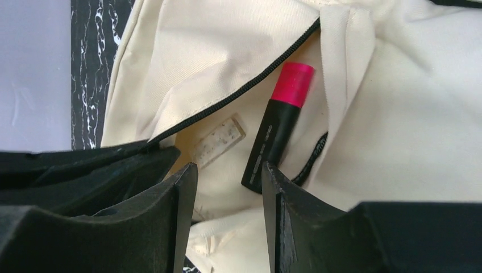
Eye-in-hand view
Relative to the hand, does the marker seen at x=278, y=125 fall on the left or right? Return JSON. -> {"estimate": "right"}
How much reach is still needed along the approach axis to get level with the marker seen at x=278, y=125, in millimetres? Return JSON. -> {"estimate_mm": 44}
